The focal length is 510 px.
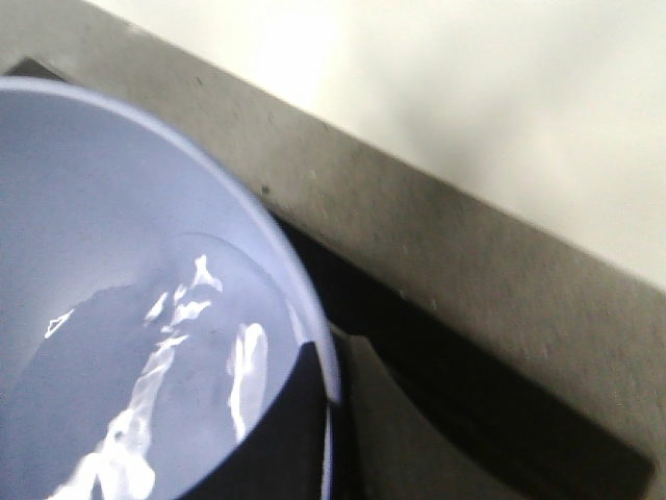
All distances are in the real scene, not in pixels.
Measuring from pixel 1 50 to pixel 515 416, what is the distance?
2.353 ft

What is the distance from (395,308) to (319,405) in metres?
0.294

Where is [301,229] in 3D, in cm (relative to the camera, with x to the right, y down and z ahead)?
(-3.0, -0.8, 42.8)

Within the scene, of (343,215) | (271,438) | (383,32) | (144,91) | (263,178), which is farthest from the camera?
(144,91)

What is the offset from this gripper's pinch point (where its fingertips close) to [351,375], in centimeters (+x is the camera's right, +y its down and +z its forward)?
(0.2, -0.6, -2.2)

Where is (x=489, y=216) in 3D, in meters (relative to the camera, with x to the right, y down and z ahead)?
(0.121, -0.018, 0.406)

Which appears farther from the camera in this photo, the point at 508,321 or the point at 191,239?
the point at 508,321

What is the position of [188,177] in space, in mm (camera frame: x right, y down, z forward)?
(-39, -16, 133)

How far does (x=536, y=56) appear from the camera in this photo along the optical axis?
0.297 m

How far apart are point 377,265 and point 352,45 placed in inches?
6.61

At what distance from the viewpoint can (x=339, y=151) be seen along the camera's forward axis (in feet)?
1.527

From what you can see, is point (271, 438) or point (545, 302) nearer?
point (271, 438)

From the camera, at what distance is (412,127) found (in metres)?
0.417

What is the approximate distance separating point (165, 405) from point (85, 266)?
48mm

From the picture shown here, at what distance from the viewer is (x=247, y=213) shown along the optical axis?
0.131 metres

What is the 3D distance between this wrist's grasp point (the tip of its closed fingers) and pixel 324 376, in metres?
0.023

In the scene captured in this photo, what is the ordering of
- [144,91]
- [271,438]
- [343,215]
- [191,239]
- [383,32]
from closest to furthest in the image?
1. [271,438]
2. [191,239]
3. [383,32]
4. [343,215]
5. [144,91]

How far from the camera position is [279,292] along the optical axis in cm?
14.0

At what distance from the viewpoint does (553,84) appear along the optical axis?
304 mm

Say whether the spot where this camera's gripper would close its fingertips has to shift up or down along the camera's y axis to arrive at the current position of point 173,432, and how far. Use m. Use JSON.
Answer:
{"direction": "down", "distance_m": 0.024}

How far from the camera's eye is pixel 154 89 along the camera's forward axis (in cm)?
55.3

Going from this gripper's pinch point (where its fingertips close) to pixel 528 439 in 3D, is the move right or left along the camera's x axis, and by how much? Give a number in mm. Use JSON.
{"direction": "right", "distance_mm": 116}

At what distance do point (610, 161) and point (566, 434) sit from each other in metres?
0.170

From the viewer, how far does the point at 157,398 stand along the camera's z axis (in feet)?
0.494

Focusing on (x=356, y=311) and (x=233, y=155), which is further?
(x=233, y=155)

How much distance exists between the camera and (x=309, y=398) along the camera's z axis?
0.086 m
